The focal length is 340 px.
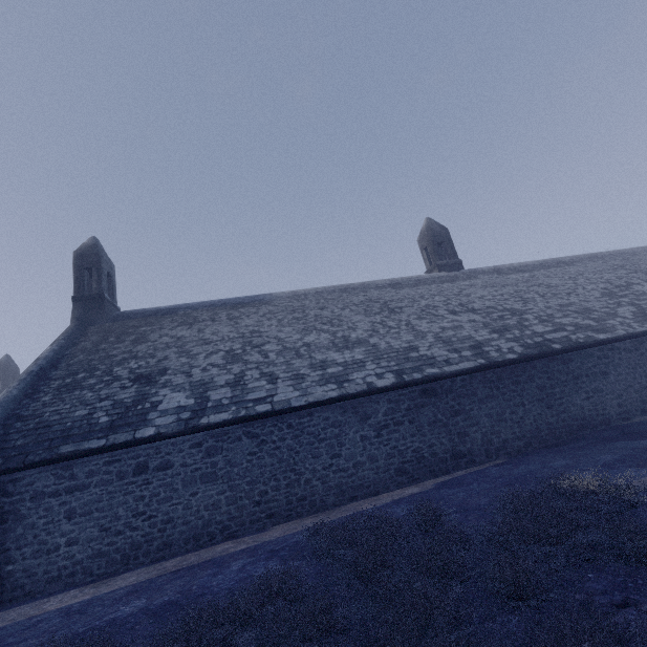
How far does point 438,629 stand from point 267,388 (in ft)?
26.0

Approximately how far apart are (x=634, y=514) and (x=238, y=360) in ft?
33.6

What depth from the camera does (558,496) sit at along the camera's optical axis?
529 centimetres

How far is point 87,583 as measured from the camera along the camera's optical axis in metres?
7.46

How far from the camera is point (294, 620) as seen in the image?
149 inches

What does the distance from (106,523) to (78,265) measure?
1205 centimetres

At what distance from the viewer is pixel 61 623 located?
18.7 ft

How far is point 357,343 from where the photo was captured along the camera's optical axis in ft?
41.4

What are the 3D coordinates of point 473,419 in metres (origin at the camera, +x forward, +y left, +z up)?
(10.65, -4.75, -3.07)

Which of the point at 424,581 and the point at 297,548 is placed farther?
the point at 297,548

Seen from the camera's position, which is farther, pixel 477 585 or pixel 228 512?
pixel 228 512

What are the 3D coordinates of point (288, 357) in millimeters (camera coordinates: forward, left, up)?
(11842, 1227, -1200)

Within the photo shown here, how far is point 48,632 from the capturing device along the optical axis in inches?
214

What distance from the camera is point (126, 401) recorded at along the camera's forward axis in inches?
388

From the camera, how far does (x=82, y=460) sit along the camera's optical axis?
27.2ft

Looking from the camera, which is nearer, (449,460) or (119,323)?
(449,460)

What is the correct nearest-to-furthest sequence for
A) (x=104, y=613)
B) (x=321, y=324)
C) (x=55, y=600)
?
(x=104, y=613) → (x=55, y=600) → (x=321, y=324)

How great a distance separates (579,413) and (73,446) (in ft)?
50.1

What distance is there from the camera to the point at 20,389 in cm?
1021

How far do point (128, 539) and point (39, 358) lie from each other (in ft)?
25.1

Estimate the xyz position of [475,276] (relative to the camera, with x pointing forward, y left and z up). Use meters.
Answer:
(20.10, -9.08, 2.79)

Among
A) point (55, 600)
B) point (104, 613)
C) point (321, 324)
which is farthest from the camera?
point (321, 324)

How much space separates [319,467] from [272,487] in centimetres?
136
